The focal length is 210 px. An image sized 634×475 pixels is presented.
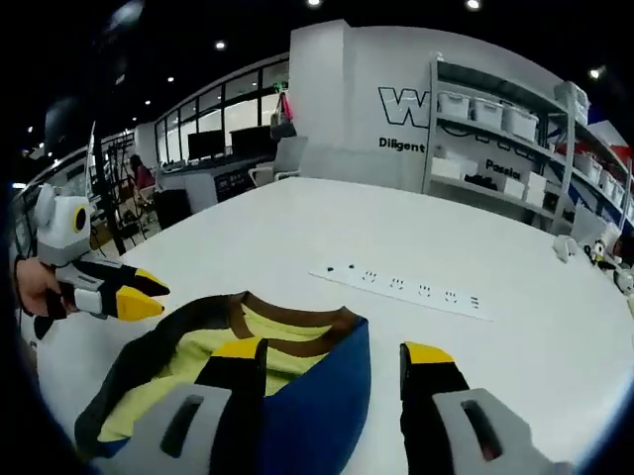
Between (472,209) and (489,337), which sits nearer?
(489,337)

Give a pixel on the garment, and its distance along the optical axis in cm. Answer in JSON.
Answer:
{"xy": [282, 396], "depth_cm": 12.9}

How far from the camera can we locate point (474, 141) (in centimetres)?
169.7

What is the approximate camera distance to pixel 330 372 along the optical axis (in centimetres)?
14.9

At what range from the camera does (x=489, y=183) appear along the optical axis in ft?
4.67

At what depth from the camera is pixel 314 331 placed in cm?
20.6

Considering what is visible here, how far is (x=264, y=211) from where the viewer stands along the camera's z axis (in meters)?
0.53

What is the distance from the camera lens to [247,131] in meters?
2.81

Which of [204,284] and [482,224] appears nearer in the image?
[204,284]

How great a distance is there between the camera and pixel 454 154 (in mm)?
1609

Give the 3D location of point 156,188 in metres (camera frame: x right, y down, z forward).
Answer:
(-2.491, -0.841, 2.147)

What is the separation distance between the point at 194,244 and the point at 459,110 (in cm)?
204.4

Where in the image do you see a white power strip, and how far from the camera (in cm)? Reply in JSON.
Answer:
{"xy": [401, 290], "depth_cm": 27.5}

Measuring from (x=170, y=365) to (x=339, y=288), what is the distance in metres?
0.23

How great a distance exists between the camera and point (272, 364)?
0.16 meters

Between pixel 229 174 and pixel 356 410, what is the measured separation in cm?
216.5

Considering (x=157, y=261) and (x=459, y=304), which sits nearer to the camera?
(x=459, y=304)

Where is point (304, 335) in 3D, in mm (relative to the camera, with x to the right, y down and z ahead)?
(-25, 93, 203)

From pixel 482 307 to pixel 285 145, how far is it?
2191mm
